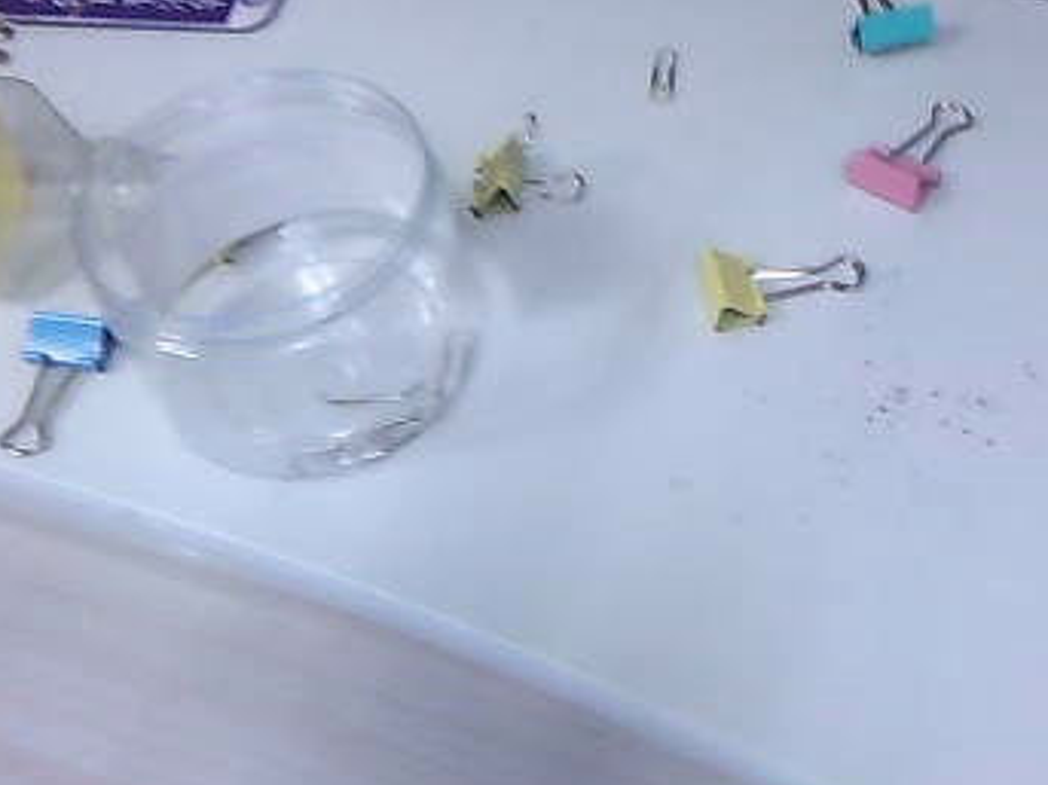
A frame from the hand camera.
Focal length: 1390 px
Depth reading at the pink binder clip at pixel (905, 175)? Roughly 43.3 cm
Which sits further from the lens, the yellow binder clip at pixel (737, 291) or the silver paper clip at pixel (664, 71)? The silver paper clip
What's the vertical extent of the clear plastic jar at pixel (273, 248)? Roughly 5.9 cm
